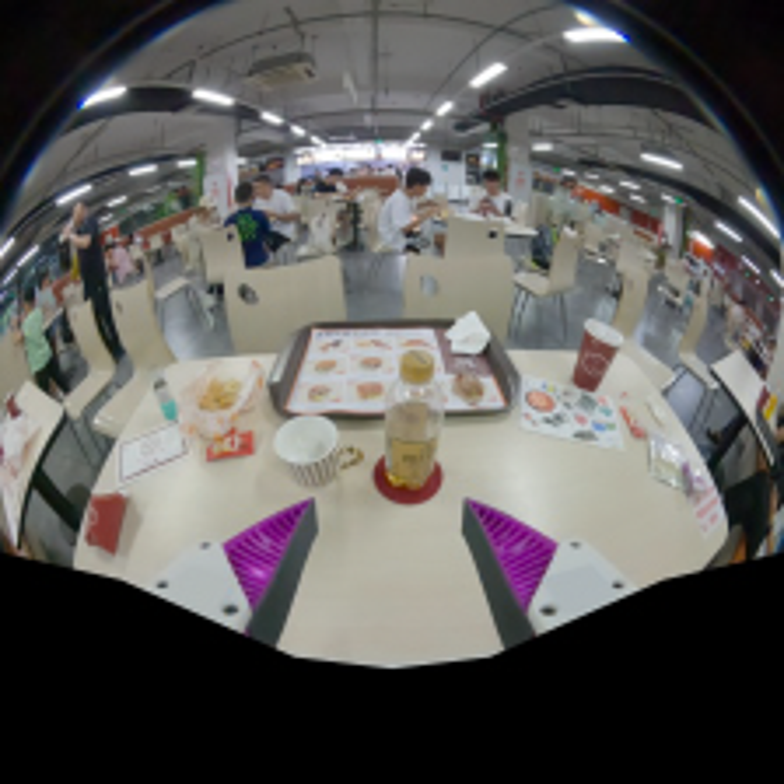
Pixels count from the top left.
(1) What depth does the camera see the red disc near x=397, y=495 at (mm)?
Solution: 365 millimeters.
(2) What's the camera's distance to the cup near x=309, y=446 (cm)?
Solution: 39.8 centimeters.
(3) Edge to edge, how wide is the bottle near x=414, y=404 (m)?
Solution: 0.054 meters.
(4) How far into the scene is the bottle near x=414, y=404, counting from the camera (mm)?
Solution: 276 millimeters.
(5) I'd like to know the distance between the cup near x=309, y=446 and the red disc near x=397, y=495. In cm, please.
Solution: 13.4 centimeters.
